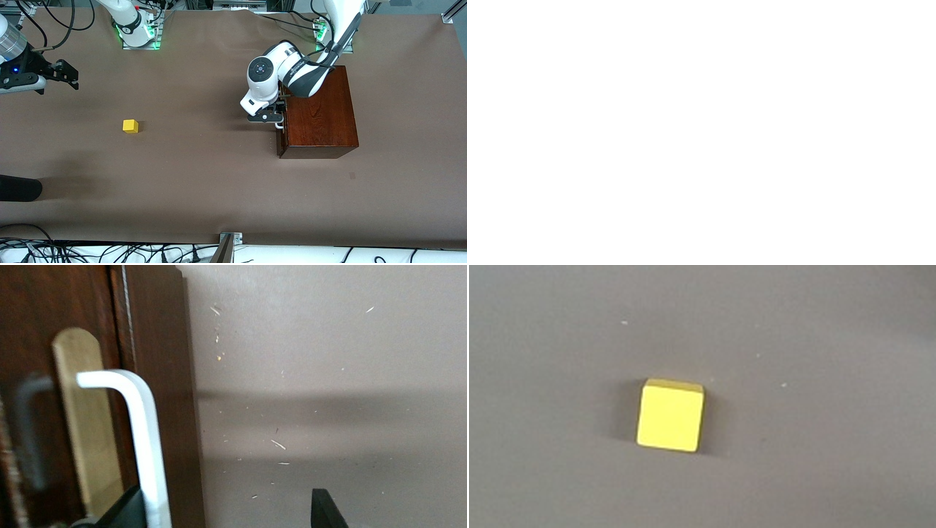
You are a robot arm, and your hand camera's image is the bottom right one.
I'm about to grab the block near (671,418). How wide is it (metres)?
0.053 m

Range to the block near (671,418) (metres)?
0.541 m

